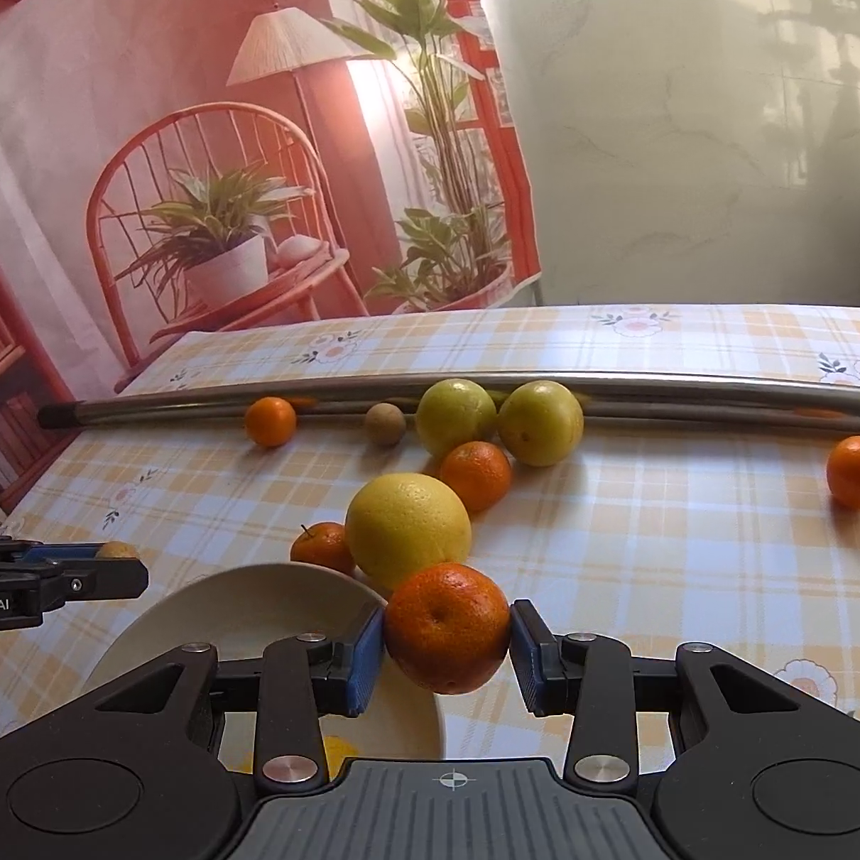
Determine whether the orange near (445, 619) is narrower than 2 cm. True or false?
False.

